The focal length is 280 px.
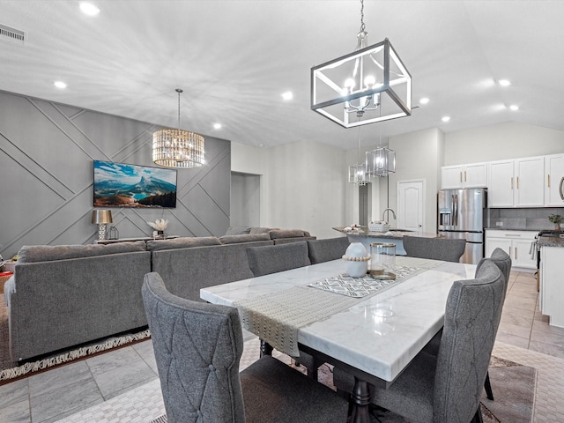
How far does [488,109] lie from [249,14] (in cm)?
451

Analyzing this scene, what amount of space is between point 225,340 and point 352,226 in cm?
406

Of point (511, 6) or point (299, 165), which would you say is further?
point (299, 165)

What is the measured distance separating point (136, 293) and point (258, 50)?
2825 mm

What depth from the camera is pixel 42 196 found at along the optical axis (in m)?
4.50

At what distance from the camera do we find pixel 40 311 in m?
2.11

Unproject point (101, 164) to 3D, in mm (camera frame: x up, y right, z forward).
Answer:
(836, -3197, 5047)

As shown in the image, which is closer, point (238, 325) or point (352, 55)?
point (238, 325)

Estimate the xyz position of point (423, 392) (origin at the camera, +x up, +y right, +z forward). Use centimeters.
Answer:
(-67, 52, 105)

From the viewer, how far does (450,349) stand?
0.91 m

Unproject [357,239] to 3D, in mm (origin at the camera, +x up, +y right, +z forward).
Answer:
(-383, 1041, 3930)

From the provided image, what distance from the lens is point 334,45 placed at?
3094 mm

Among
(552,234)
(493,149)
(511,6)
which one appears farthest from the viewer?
(493,149)

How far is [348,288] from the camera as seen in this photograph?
4.66ft

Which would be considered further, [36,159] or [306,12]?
[36,159]

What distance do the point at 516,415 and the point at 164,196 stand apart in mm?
5795

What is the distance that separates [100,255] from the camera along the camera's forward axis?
242cm

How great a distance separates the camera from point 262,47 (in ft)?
10.3

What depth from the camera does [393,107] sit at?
4902 mm

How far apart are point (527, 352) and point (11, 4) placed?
5.24m

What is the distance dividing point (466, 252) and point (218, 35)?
5.55 m

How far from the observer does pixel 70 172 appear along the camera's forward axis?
4.77 meters

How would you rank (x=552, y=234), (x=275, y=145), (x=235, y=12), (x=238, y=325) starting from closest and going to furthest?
1. (x=238, y=325)
2. (x=235, y=12)
3. (x=552, y=234)
4. (x=275, y=145)
